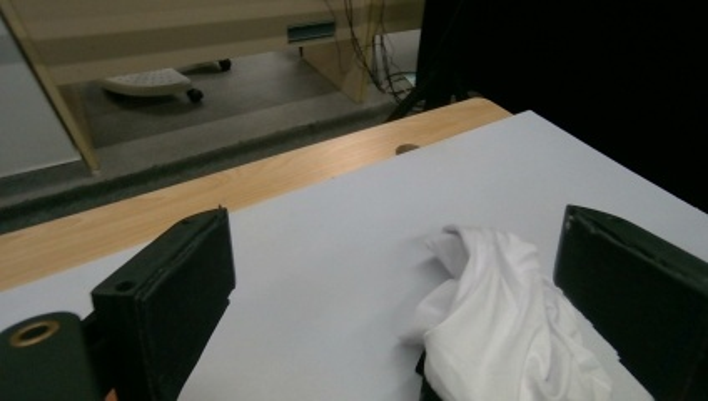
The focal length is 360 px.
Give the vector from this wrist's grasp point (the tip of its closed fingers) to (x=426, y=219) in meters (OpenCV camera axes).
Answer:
(0.074, 0.014, 0.306)

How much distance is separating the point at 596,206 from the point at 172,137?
1497 mm

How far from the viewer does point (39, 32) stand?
1.002 meters

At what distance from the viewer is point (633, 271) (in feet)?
0.228

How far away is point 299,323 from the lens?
0.316 metres

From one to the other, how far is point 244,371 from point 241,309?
5.5 centimetres

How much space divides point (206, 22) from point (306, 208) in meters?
1.089

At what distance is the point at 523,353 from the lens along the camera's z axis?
0.246 metres

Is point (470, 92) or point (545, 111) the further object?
point (470, 92)

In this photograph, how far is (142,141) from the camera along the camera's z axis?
1457mm

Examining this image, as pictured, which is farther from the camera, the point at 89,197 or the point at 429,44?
the point at 429,44

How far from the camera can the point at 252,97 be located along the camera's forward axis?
1774mm

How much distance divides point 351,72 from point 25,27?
1.182 meters

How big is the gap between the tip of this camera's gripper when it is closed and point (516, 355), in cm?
19.2

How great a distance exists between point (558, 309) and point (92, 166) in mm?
1490

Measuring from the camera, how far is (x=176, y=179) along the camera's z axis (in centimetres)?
131.6

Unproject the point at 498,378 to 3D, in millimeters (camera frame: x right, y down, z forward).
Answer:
(94, 115, 234)

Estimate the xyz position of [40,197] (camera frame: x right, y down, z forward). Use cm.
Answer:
(-104.3, -1.0, 119.6)

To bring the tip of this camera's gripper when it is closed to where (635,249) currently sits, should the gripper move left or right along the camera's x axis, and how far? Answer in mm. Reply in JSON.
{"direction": "right", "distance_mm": 45}

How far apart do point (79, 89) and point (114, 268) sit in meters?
1.835

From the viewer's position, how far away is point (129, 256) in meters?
0.347

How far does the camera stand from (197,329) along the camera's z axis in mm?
75

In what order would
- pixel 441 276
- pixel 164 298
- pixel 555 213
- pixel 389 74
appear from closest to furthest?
pixel 164 298, pixel 441 276, pixel 555 213, pixel 389 74

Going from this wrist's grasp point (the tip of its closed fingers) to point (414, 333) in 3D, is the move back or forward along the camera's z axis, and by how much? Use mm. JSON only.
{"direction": "forward", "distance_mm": 170}

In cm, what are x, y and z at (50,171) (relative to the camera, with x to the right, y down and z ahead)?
(-103.7, -10.1, 122.9)

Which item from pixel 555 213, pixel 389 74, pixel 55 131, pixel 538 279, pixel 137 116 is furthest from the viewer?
pixel 389 74

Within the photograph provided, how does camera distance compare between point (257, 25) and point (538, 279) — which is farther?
point (257, 25)
